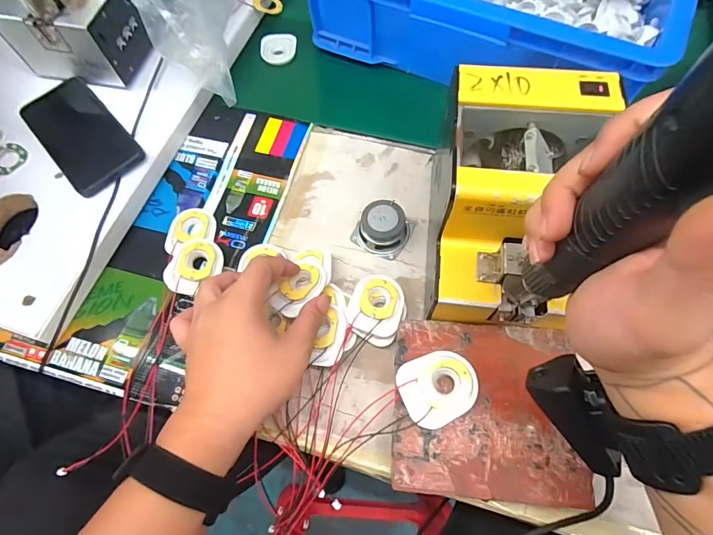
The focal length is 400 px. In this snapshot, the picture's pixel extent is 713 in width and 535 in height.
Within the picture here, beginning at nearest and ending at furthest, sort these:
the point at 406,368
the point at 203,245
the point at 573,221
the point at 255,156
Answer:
the point at 573,221 → the point at 406,368 → the point at 203,245 → the point at 255,156

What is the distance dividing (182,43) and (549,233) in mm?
394

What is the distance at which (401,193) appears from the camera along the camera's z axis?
1.457ft

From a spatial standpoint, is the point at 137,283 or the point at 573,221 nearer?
the point at 573,221

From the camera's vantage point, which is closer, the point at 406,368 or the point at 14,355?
the point at 406,368

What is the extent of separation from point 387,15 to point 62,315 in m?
0.485

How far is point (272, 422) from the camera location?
345 millimetres

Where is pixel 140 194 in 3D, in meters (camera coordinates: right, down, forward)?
(-0.238, -0.081, 0.439)

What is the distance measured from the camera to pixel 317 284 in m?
0.370

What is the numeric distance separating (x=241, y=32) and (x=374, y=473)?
55.6 centimetres

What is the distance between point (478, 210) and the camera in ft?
0.931

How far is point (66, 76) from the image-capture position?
0.479m

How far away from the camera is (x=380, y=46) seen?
1.685 ft

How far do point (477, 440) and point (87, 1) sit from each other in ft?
1.890

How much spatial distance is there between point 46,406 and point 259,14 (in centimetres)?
60.0

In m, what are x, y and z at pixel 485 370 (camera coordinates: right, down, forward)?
(0.105, 0.083, 0.322)

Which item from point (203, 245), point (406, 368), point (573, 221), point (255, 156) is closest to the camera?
point (573, 221)

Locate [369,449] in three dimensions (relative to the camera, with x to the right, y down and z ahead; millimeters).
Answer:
(11, 155, 338)

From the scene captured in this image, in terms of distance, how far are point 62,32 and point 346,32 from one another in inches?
12.62

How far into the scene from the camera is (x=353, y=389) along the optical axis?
360 millimetres

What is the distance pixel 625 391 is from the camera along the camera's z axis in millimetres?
190

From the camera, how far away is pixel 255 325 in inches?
11.70
